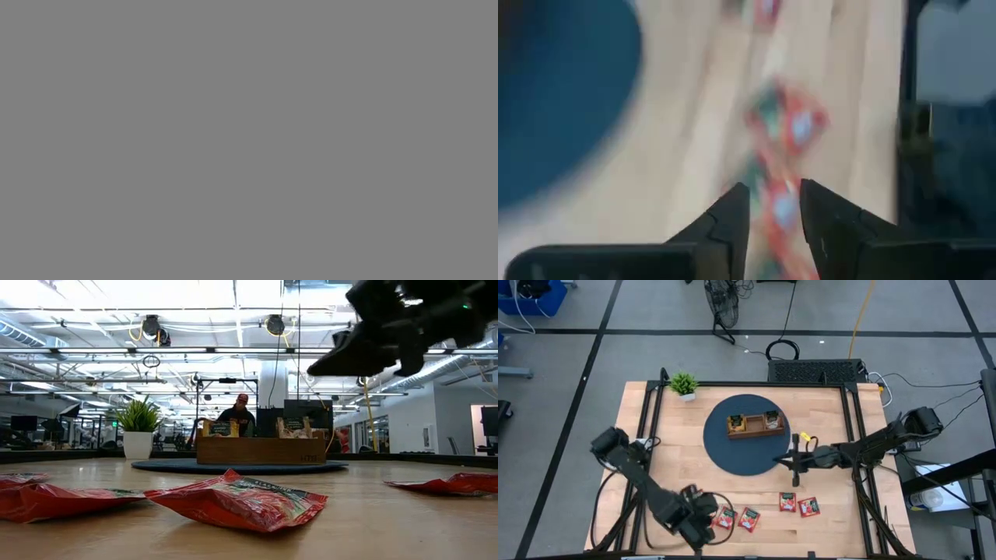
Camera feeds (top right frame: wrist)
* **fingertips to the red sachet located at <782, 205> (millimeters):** 144
